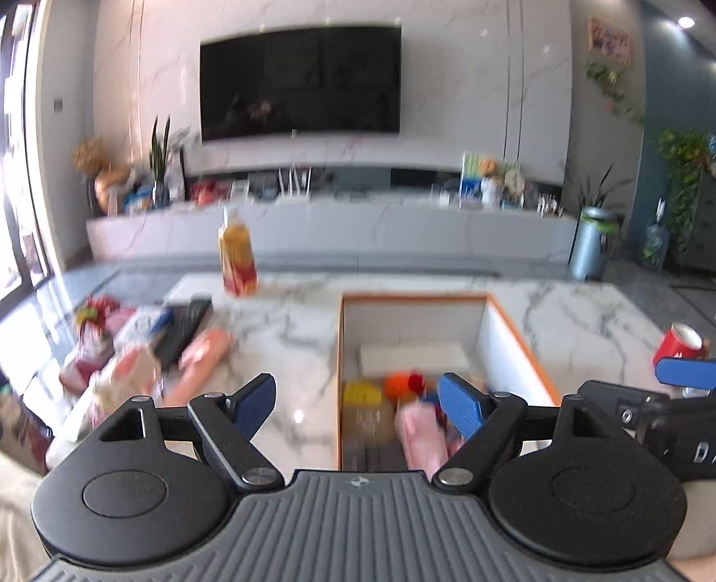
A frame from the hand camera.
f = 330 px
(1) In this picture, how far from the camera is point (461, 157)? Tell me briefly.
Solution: About 1.84 metres.
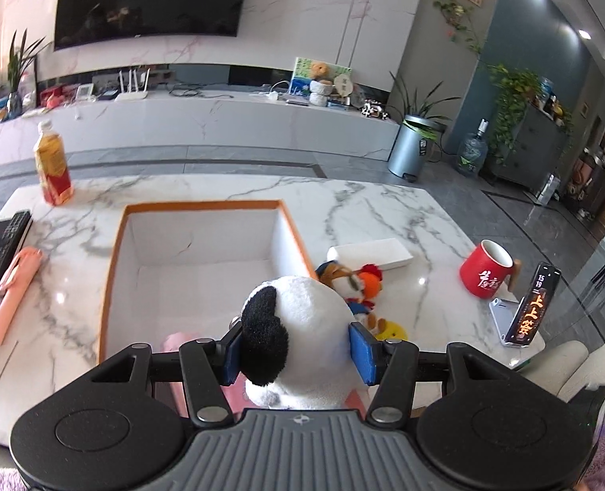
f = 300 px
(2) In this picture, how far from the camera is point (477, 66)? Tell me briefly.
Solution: About 1.87 metres.
